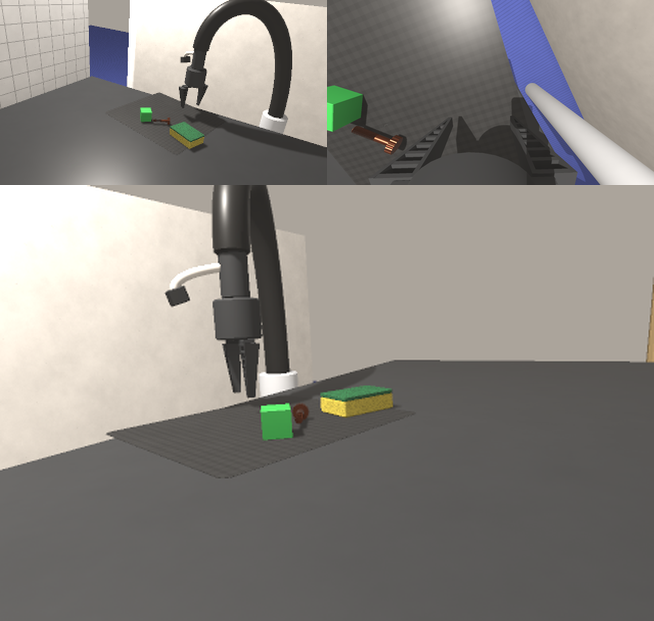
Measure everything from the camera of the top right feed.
Between the bolt seen at (379, 139) and point (634, 44), the distance is 571 mm.
The distance from the camera to the cube seen at (342, 107) is 155 mm.
Along the camera's viewing axis, the bolt seen at (379, 139) is 180 mm out.
Of point (639, 58) and point (377, 45), the more remote from the camera is point (639, 58).
Seen from the camera, point (634, 44) lies at a depth of 347 mm.
